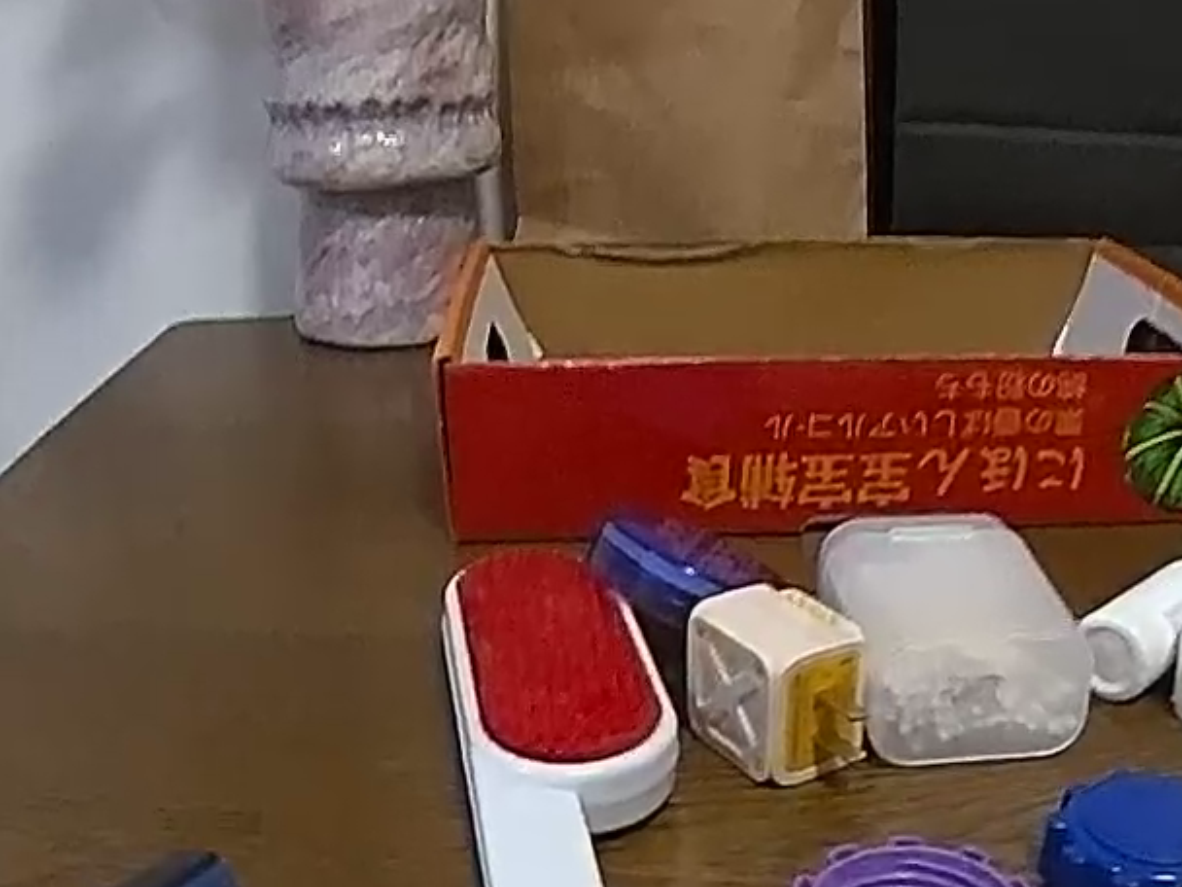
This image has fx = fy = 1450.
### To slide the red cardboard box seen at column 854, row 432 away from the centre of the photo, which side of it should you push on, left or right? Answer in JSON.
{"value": "left"}

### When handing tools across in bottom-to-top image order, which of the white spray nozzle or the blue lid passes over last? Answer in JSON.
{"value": "the white spray nozzle"}

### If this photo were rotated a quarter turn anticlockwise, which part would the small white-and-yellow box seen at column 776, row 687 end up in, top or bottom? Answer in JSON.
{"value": "top"}

